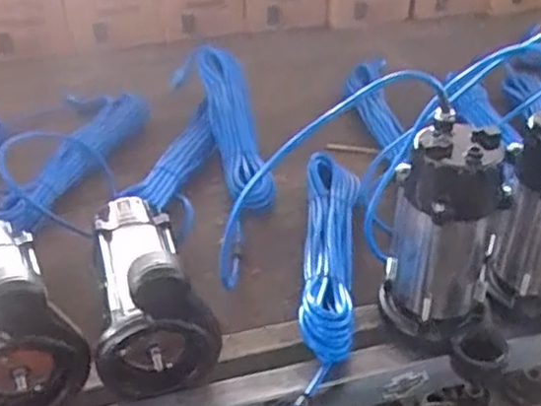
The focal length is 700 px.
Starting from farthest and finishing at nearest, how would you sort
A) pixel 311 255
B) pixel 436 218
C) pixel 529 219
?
1. pixel 311 255
2. pixel 529 219
3. pixel 436 218

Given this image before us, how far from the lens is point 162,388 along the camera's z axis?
2.380 ft

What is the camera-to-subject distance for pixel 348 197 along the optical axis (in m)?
0.934

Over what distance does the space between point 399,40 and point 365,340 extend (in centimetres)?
90.9

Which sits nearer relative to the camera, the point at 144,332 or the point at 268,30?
the point at 144,332

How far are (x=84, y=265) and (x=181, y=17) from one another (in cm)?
67.9

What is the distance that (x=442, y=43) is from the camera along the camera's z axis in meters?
1.528

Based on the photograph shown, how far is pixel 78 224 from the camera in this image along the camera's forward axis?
93.2 cm

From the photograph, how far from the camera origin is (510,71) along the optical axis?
1.173 m

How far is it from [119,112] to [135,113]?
3.1 centimetres

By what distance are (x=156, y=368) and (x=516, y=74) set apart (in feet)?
2.621

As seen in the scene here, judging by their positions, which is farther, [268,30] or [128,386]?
[268,30]

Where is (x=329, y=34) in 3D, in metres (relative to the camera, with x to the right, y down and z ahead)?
(0.121, -0.345, 1.444)

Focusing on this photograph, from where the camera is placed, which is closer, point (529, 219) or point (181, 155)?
point (529, 219)

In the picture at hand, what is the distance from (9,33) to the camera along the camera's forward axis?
1278 mm

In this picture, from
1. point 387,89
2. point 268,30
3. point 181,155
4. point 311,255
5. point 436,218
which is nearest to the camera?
point 436,218

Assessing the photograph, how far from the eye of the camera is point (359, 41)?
1.492 meters

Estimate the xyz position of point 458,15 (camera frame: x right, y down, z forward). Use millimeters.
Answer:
(403, -402, 1508)

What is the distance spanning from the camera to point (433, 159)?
657mm

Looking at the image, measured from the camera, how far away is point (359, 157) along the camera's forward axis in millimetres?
1067

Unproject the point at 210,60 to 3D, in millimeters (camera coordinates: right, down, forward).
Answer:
(-105, -248, 1227)

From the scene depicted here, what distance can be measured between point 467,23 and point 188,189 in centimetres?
75.6

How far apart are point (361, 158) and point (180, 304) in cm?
48.7
